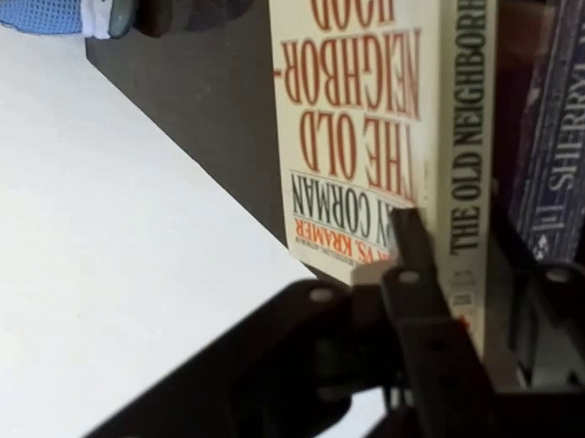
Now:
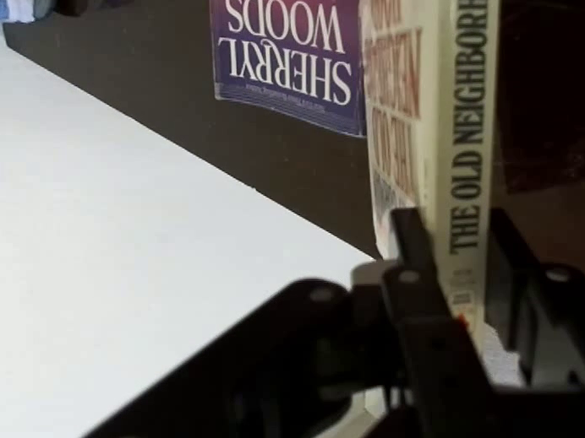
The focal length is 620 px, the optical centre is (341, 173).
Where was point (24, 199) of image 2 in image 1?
[86, 221]
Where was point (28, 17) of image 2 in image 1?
[103, 33]
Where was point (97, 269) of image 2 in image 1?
[153, 302]
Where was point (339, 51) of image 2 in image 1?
hidden
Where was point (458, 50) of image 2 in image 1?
moved
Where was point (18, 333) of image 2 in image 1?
[61, 361]
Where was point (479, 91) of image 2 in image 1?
moved
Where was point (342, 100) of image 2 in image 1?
hidden
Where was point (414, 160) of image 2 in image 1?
moved
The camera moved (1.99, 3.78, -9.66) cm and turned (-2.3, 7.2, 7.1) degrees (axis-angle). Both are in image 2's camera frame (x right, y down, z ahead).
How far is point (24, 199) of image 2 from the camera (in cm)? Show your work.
In image 1: (86, 221)
Lens distortion: small
With the camera's turn undone = (86, 221) rotated by (2.3, -7.2, -7.1) degrees = (-2, 236)
Parallax in y = 236 − 199 = 37 px
Pixels from centre = 236 − 173 = 63 px
Depth = (focal length × move down − pixels from centre × move ahead) / parallax = (620 × 3.78 − 63 × (-9.66)) / 37 = (2343.6 − (-608.58)) / 37 = 2952.18 / 37 = 79.8 cm
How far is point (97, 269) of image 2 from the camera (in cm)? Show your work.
In image 1: (153, 302)
Lens distortion: small
With the camera's turn undone = (153, 302) rotated by (2.3, -7.2, -7.1) degrees = (83, 310)
Parallax in y = 310 − 269 = 41 px
Pixels from centre = 310 − 173 = 137 px
Depth = (focal length × move down − pixels from centre × move ahead) / parallax = (620 × 3.78 − 137 × (-9.66)) / 41 = (2343.6 − (-1323.42)) / 41 = 3667.02 / 41 = 89.4 cm
